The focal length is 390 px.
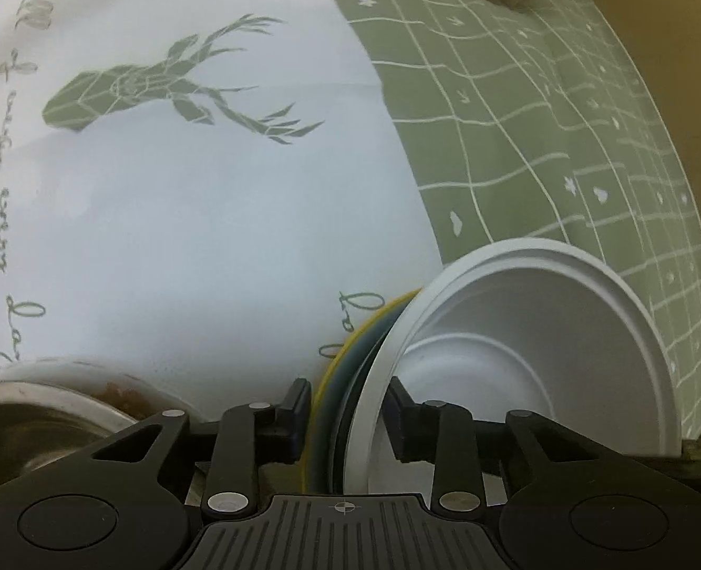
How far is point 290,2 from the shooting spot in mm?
235

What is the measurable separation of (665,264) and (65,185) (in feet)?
1.773

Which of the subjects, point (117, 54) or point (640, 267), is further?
point (640, 267)

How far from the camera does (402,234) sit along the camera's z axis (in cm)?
22.0

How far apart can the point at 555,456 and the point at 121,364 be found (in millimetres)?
173

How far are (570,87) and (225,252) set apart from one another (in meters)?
0.380

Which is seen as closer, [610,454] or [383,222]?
[610,454]

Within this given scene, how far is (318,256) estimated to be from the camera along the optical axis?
201 mm

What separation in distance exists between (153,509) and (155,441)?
0.025 m

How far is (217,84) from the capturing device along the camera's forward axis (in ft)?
0.657

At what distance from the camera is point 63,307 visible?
0.498ft

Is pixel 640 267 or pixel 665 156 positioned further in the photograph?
pixel 665 156

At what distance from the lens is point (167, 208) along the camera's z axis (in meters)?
0.178

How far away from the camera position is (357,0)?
257 mm

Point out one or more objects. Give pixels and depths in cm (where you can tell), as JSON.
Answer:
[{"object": "yellow-edged plate", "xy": [342, 367]}, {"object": "steel bowl", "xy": [1, 435]}, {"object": "white bowl", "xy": [526, 356], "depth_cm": 18.6}]

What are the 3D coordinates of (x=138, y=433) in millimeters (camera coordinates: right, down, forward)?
(-50, 35, 79)

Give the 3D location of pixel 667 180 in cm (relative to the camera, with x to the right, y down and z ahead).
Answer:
(43.8, -14.7, 39.9)

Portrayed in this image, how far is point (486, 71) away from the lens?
0.935 feet
